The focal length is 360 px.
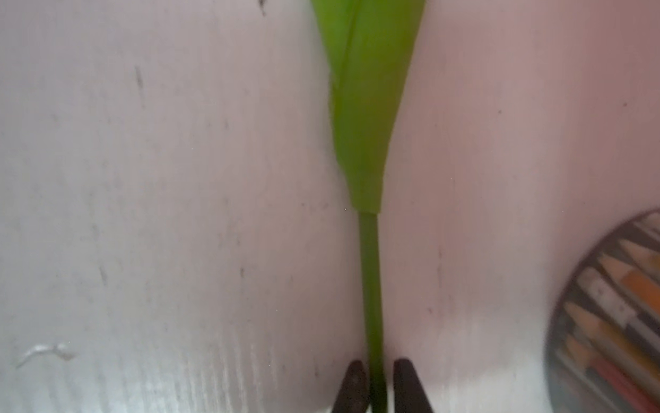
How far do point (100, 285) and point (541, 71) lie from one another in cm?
12.1

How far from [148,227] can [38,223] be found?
0.021 metres

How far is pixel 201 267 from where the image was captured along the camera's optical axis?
0.092 meters

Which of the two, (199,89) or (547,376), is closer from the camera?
(199,89)

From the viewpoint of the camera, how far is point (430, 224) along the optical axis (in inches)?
3.76

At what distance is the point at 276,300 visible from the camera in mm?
96

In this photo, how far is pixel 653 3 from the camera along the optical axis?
8.8 centimetres

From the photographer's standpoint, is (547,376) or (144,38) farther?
(547,376)

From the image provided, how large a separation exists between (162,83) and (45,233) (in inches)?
1.54

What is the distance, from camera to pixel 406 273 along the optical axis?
9.8cm

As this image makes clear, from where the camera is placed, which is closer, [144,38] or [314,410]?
[144,38]

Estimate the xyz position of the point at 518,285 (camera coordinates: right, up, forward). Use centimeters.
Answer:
(5.6, -2.2, 10.1)

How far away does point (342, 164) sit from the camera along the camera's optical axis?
8.4 centimetres

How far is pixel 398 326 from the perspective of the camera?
100 mm

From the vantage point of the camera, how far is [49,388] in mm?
93

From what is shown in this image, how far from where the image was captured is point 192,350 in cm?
9.6

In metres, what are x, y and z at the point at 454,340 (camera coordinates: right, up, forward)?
(0.037, -0.036, 0.102)

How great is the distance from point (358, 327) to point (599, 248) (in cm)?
7.5

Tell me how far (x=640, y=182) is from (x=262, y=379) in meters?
0.122

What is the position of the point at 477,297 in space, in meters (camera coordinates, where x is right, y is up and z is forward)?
(0.043, -0.024, 0.100)

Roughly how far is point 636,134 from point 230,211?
0.118 m
